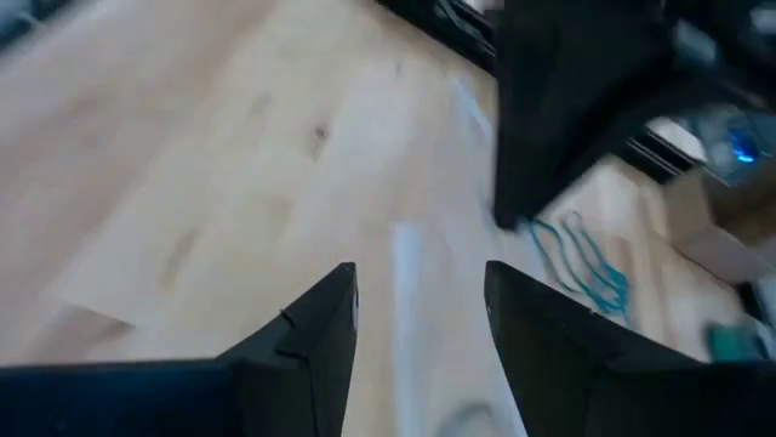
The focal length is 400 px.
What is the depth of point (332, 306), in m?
0.077
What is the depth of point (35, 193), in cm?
20.5
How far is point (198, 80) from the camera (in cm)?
28.0
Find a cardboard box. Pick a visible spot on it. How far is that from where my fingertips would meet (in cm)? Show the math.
Where the fingertips would meet: pixel (426, 284), depth ≈ 10.9 cm
Cardboard box: pixel (701, 230), depth ≈ 45.1 cm
Forward = object depth - fingertip depth = 45.1 - 10.9 = 34.2 cm
Right of the fingertips ≈ 35.2 cm
Down from the fingertips ≈ -0.3 cm
Straight-line distance = sqrt(forward^2 + right^2 + down^2) = sqrt(34.2^2 + 35.2^2 + (-0.3)^2) = 49.1 cm
